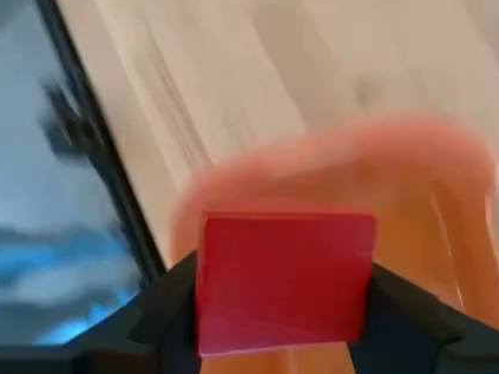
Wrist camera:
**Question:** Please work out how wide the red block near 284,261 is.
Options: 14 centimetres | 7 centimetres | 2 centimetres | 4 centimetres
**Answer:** 4 centimetres

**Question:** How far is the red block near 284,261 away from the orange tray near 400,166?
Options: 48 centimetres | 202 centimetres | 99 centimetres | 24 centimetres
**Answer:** 24 centimetres

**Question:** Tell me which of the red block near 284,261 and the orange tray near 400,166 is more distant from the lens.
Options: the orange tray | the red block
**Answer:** the orange tray

